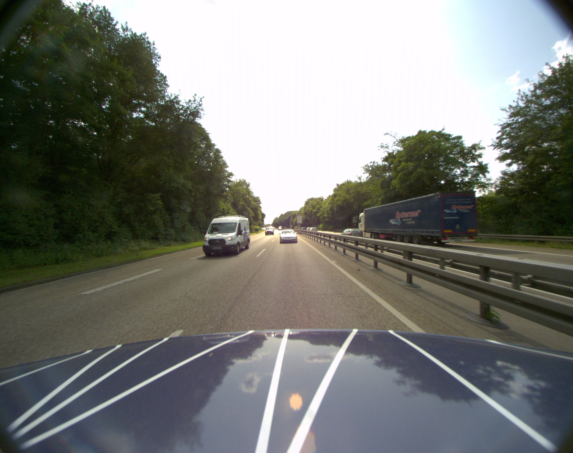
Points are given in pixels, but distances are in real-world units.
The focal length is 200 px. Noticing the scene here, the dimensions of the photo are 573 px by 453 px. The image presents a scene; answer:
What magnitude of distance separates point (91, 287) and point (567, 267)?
1779cm

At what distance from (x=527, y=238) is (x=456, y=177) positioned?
1413 cm

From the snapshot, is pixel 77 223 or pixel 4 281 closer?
pixel 4 281

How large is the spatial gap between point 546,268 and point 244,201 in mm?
55006

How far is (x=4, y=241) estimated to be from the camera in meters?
9.36

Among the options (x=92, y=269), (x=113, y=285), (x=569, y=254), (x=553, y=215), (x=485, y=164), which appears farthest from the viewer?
(x=485, y=164)

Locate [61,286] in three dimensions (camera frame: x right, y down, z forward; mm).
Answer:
(-7557, 1923, 6711)

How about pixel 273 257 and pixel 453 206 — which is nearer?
pixel 273 257

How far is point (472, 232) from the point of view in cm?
1251

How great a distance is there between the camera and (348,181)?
63.2 metres

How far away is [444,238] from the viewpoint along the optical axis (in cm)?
1444

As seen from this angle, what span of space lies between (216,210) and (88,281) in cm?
2942

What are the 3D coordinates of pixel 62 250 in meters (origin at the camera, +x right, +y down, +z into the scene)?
(-12.27, 1.19, 10.94)

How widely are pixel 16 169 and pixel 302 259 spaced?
1343 centimetres

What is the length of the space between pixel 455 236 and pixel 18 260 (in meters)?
22.7

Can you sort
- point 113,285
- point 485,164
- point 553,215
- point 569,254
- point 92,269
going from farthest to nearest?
1. point 485,164
2. point 553,215
3. point 569,254
4. point 92,269
5. point 113,285

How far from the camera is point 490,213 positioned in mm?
12519

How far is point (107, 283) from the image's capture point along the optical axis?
6880 millimetres

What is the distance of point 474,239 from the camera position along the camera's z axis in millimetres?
13871

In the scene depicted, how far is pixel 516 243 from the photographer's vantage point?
1495 cm

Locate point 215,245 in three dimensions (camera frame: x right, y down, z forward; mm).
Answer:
(-4132, 963, 11593)

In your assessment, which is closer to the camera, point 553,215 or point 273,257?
point 273,257

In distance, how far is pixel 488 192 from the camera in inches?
492
